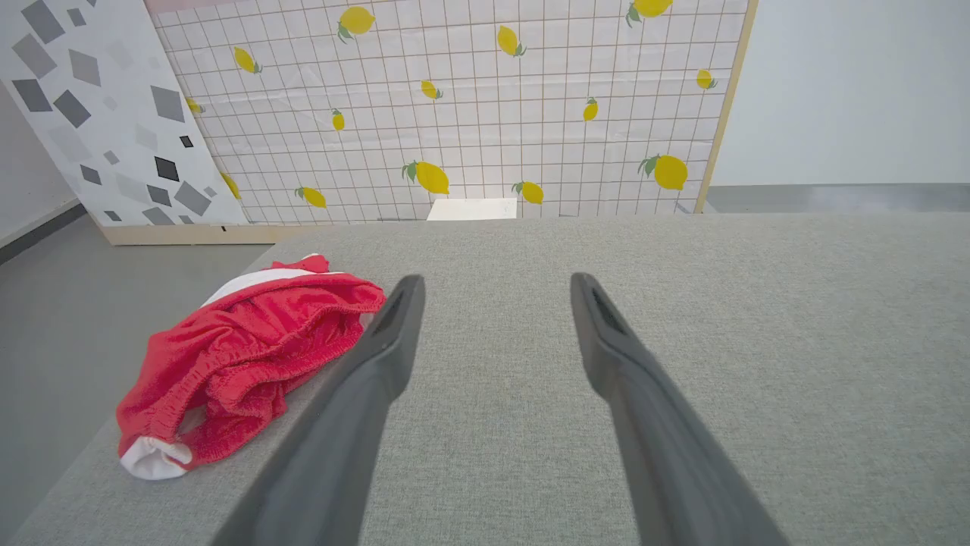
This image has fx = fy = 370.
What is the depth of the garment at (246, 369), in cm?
25.1
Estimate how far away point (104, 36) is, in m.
0.81
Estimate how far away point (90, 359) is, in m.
0.84
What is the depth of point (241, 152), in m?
0.96
